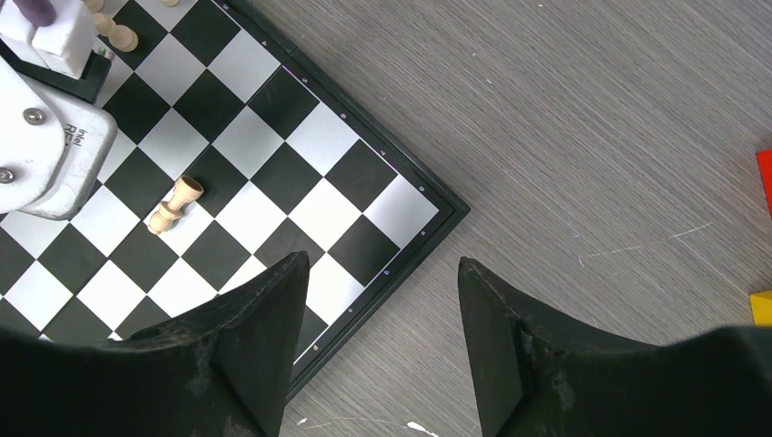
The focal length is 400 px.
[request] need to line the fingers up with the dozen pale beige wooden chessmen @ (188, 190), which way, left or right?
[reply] Left, as far as I can tell.
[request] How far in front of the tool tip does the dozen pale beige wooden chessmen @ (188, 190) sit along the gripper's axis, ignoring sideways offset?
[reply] 3.6 in forward.
